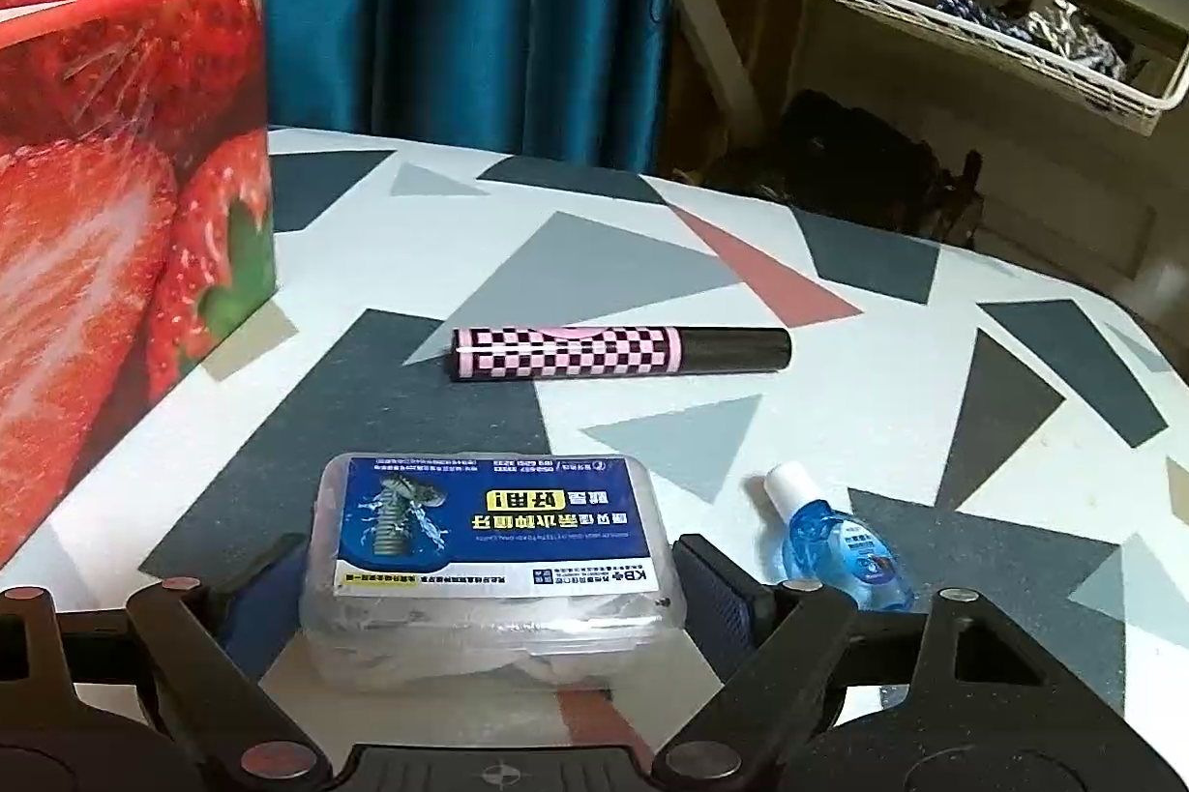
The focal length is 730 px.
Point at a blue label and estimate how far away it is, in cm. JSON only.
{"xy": [410, 513], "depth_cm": 12.5}
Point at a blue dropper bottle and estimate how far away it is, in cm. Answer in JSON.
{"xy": [829, 547], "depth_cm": 16.8}
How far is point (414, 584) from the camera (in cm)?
11.5
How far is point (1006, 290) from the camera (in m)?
0.357
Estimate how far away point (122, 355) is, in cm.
19.9
